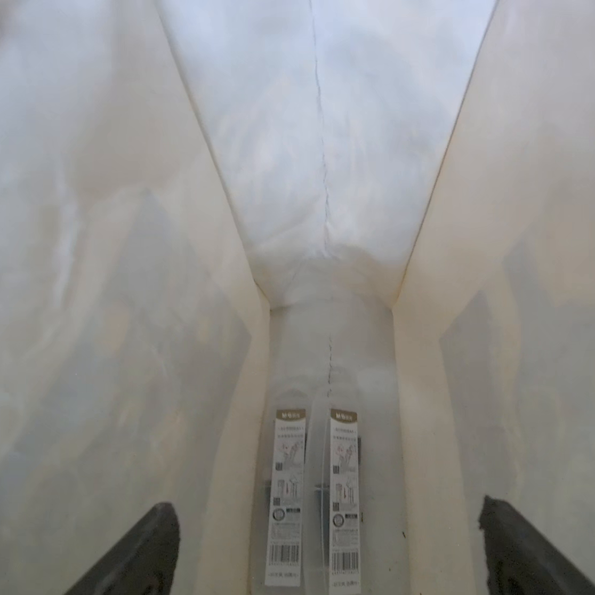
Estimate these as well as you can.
> is the white barcode label at pixel (288,429) left of the jaws
Yes
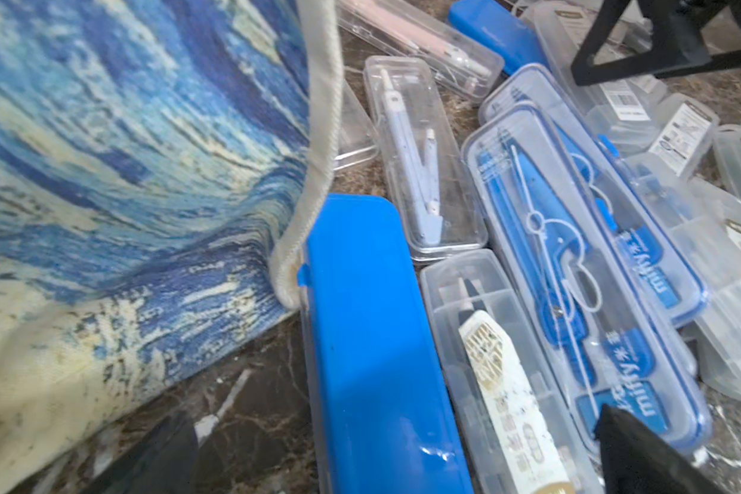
> is the case at pixel (533,469) left of the jaws
No
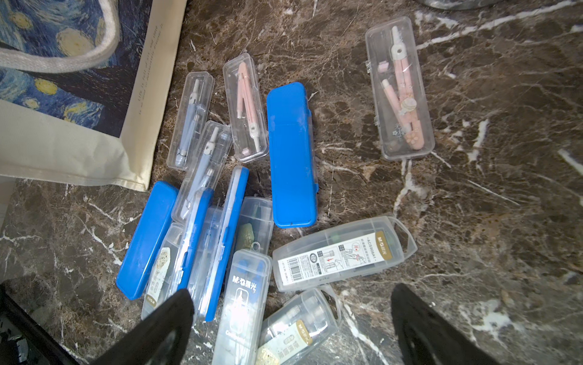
> is the translucent labelled case at pixel (404,120) left of the jaws
No
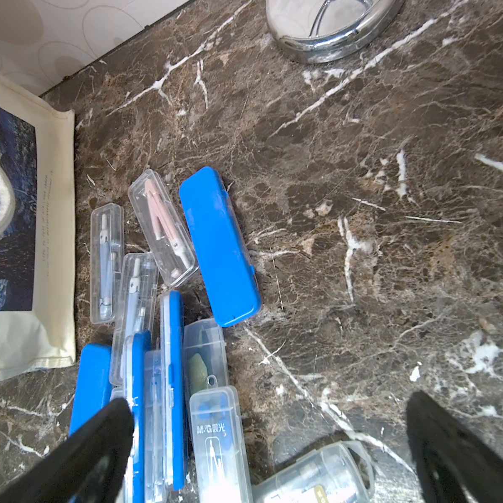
> is the marble left of the jaws
No
